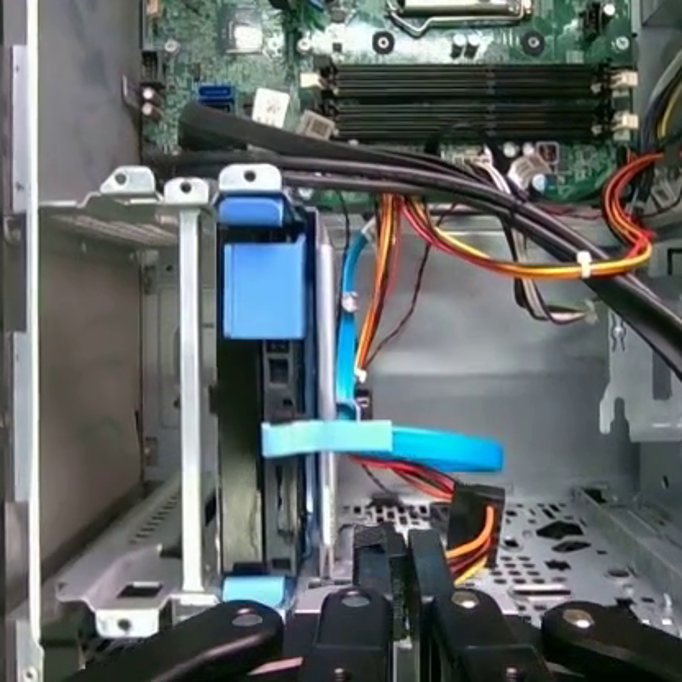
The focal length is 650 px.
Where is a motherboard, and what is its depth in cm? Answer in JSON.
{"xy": [450, 25], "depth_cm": 32.0}
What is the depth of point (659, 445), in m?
0.30
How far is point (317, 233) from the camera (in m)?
0.19
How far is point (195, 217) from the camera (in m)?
0.18
